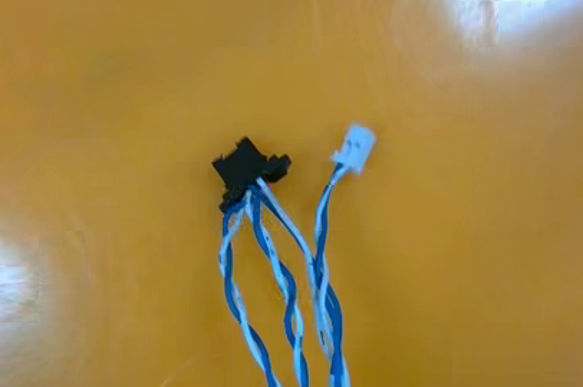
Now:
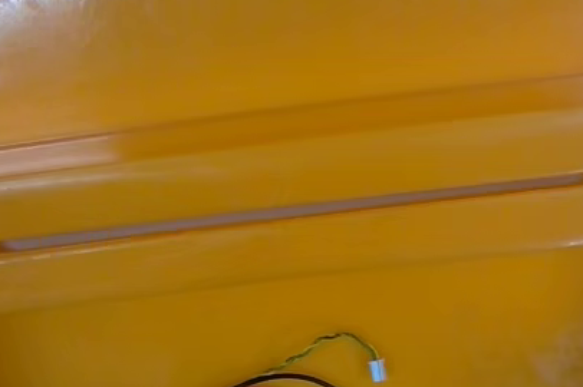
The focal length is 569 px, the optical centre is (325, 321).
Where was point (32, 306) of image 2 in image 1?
out of view
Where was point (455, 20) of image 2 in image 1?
out of view
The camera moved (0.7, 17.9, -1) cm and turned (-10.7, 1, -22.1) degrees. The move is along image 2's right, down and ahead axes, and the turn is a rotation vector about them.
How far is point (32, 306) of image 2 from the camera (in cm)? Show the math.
In image 1: out of view, so can't triangulate
Estimated depth ~ 14.3 cm
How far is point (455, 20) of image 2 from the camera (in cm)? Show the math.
In image 1: out of view, so can't triangulate
Estimated depth ~ 17.2 cm
